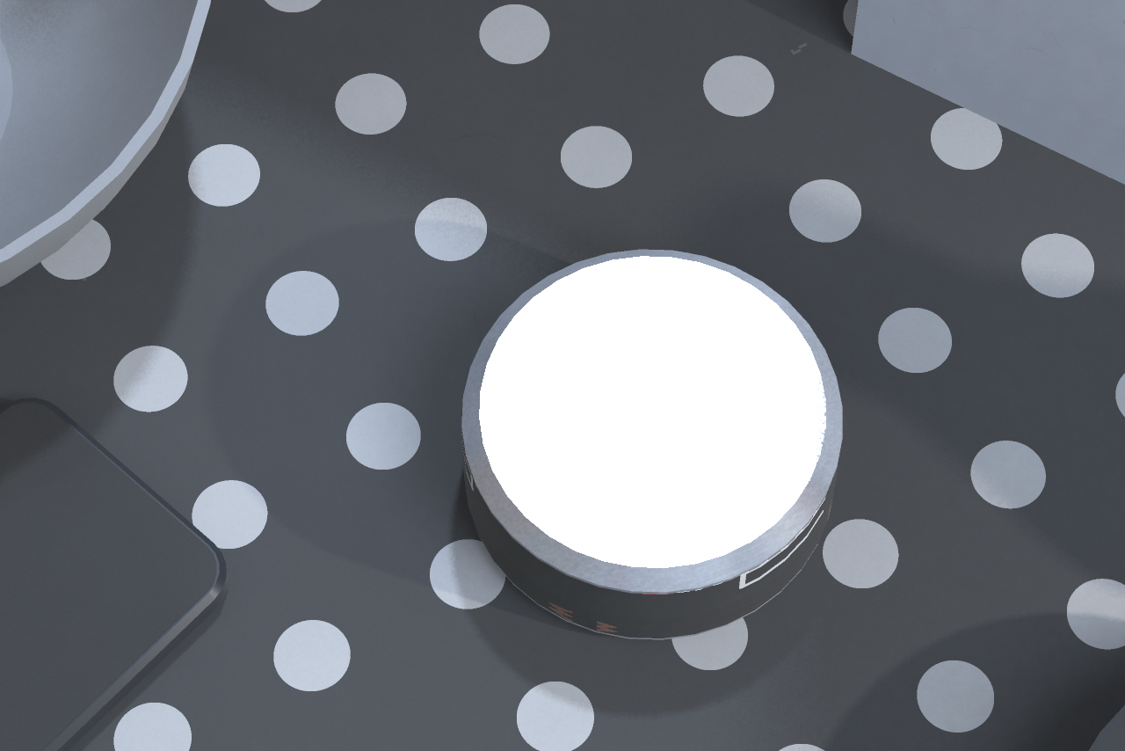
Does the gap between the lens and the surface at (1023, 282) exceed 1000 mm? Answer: No.
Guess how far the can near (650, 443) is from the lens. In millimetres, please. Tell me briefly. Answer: Roughly 788 mm from the viewpoint.
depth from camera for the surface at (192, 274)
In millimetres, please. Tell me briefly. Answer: Maybe 846 mm.
